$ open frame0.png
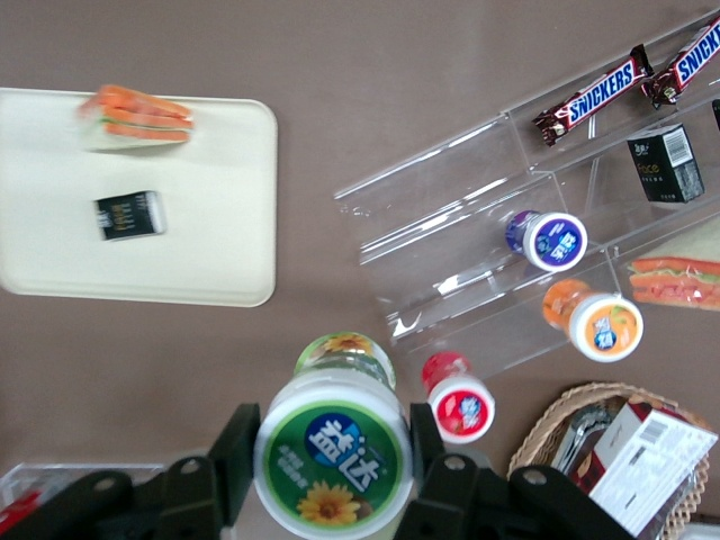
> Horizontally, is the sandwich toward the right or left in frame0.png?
Left.
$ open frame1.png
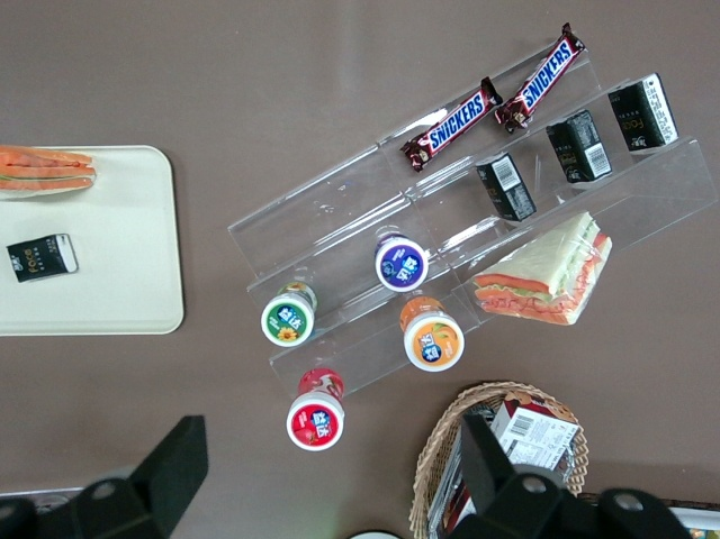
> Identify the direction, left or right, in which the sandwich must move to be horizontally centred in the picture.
Left.
